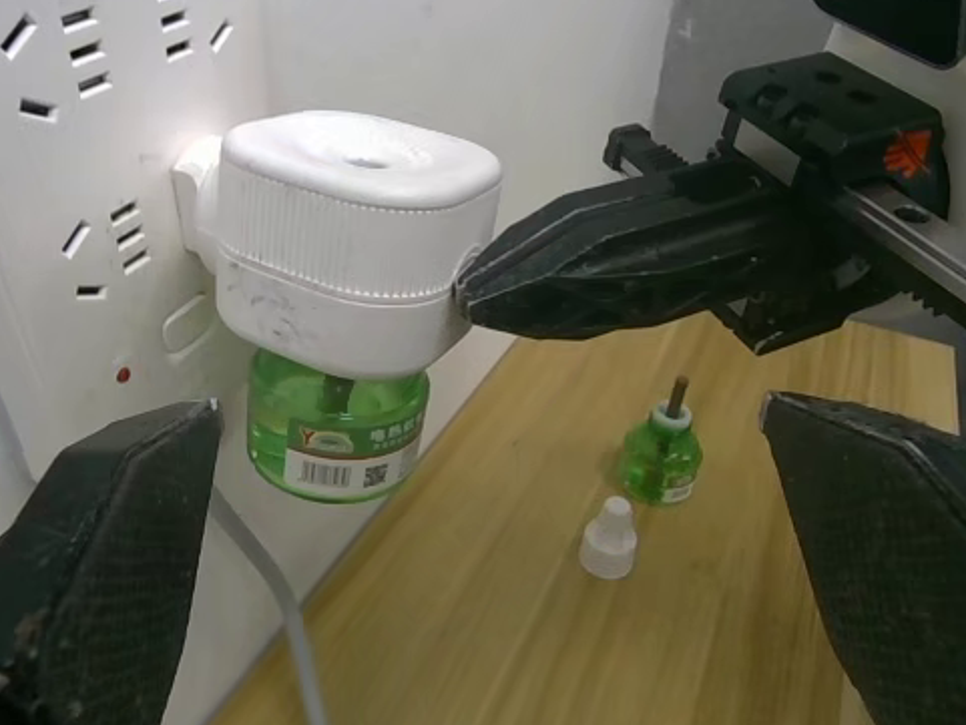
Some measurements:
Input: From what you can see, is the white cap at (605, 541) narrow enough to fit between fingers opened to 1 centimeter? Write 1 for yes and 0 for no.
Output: 0
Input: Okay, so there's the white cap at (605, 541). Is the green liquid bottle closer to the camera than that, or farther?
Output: Closer.
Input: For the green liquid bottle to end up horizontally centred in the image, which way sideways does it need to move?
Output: Right.
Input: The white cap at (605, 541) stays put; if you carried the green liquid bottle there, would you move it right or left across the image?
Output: Right.
